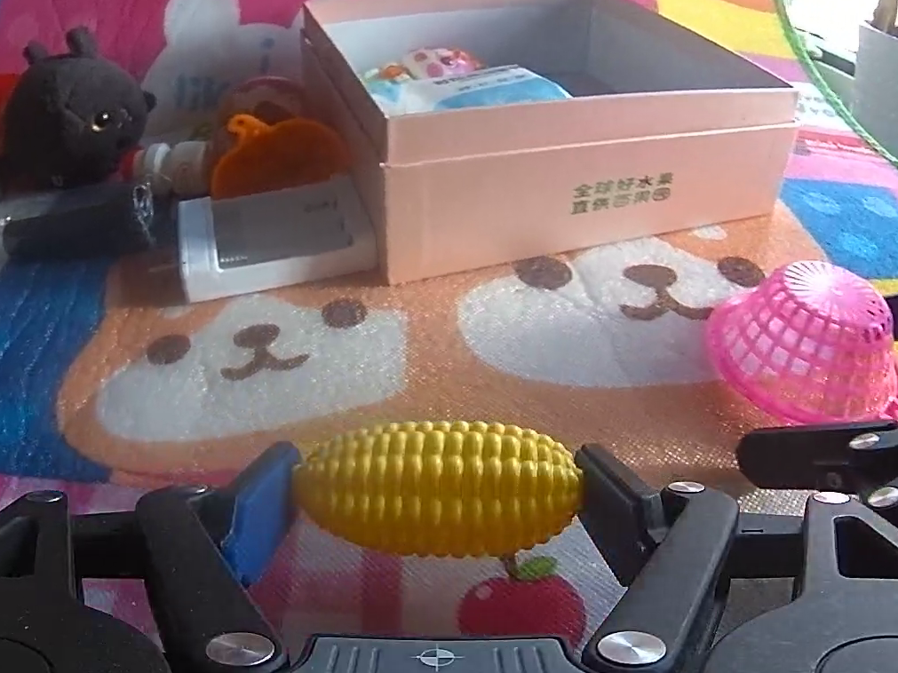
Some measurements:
A scan reads the image's pixels row by row starting from the bottom. Which does it reach first, the yellow toy corn cob or the black plush toy?
Answer:
the yellow toy corn cob
Which direction, left or right as seen by the camera, moves the yellow toy corn cob horizontally farther from the dark cylinder seen at (76, 225)?
Answer:
right
A shout from the camera bounces off each object. Which of the dark cylinder seen at (76, 225) or the yellow toy corn cob sends its echo back slower?
Answer:
the dark cylinder
Suppose the yellow toy corn cob gets towed away from the black plush toy. Which side of the yellow toy corn cob is at the back, right or left?
Answer:
left
Going from the top of the image toward the bottom, which do you get to later: the black plush toy or the dark cylinder seen at (76, 225)?
Answer:
the dark cylinder
